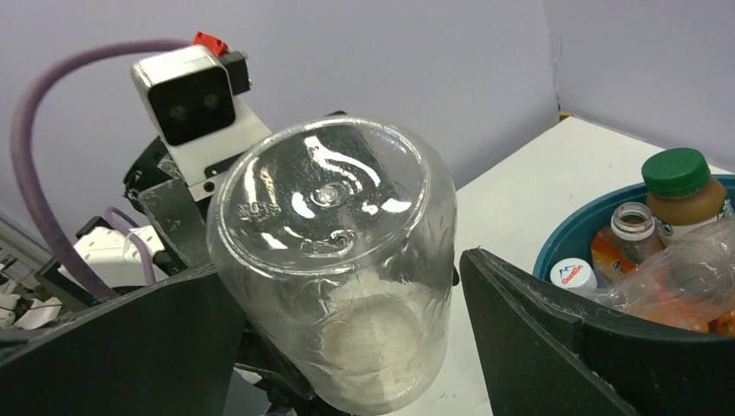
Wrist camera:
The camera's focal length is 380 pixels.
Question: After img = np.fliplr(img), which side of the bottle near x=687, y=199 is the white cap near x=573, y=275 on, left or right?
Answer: right

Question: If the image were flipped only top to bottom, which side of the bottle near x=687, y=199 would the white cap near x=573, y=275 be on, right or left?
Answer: left

